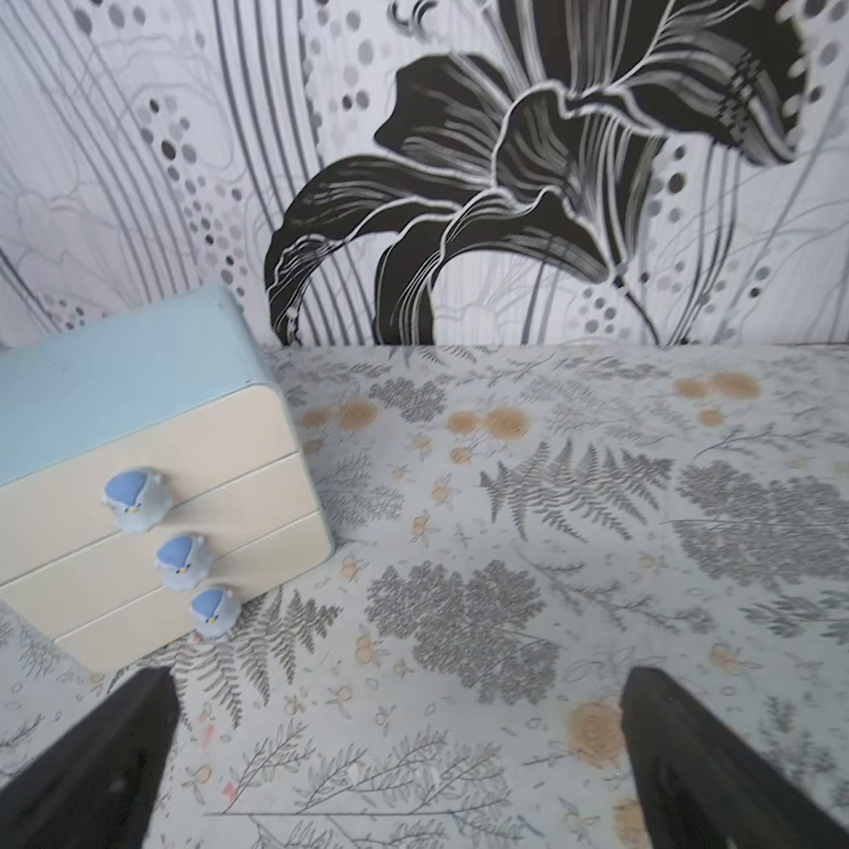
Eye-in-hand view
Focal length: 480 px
Q1. What's the sideways correction so the jaws line up with the small toy at pixel 136,493 in mm?
A1. left: 131

Q2. The gripper needs to line up with the drawer at pixel 79,588; what side-to-side move does that take in mm?
A2. left: 184

